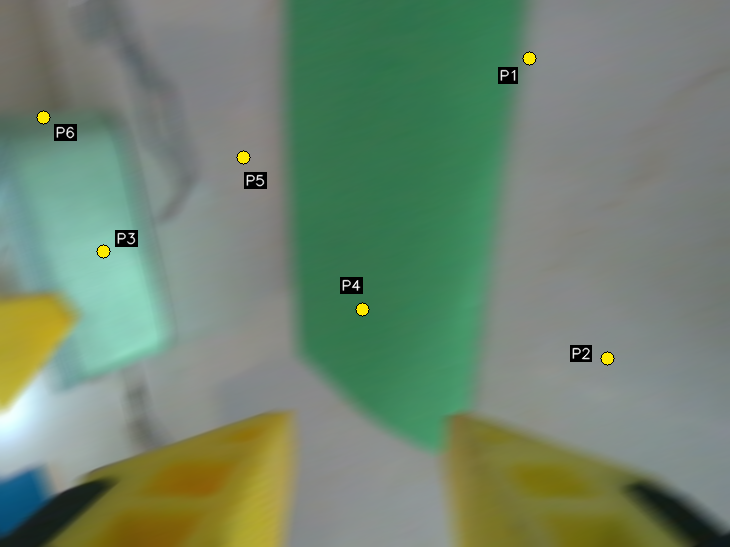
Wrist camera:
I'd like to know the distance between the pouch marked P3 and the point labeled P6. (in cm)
My estimate is 10.8 cm.

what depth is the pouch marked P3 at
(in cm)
35.6 cm or so.

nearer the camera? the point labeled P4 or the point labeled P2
Looks like the point labeled P2.

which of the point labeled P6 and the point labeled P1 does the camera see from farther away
I'd go with the point labeled P6.

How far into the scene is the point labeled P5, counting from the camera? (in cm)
Somewhere near 22.6 cm.

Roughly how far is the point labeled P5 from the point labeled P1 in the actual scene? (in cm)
15.5 cm or so.

